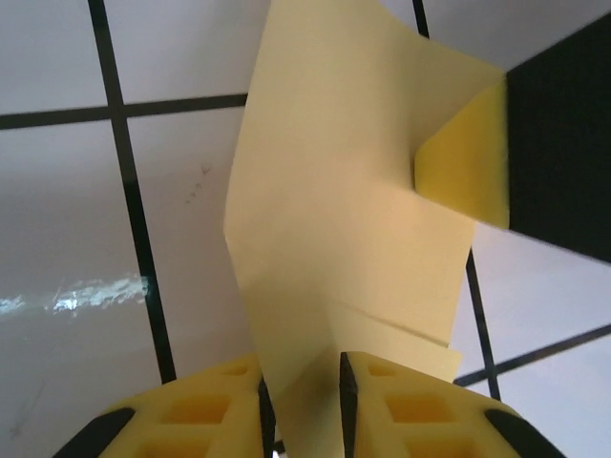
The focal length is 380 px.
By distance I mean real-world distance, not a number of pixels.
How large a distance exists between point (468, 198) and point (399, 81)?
51 mm

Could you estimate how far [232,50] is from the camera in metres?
0.110

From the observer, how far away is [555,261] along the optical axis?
0.138 m

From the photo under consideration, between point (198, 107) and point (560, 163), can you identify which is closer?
point (560, 163)

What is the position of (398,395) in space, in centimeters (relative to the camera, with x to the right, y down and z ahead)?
(1.8, 3.1, 7.0)

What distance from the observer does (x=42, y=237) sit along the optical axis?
0.094 meters

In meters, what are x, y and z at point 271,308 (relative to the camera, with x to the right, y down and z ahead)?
(-0.009, 0.022, 0.105)

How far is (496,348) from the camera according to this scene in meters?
0.129

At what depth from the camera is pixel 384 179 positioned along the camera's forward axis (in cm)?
11.6

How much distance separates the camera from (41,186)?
95mm

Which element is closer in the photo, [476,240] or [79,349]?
[79,349]

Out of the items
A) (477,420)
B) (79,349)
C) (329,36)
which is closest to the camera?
(477,420)

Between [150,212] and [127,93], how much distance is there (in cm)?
3.3

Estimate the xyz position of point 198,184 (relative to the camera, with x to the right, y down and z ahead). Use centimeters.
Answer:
(-2.9, -1.3, 10.5)

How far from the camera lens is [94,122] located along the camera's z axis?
9.9 cm

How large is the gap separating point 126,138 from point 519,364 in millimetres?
146

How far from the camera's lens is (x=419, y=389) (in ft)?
0.232

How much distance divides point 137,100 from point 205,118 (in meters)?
0.018

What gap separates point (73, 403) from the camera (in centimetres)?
9.4

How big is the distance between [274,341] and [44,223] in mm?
66

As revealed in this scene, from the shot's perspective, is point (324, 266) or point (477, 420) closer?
point (477, 420)

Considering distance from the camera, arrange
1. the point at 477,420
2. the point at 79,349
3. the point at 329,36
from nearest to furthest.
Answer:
the point at 477,420 → the point at 79,349 → the point at 329,36

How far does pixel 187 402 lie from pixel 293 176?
0.209ft
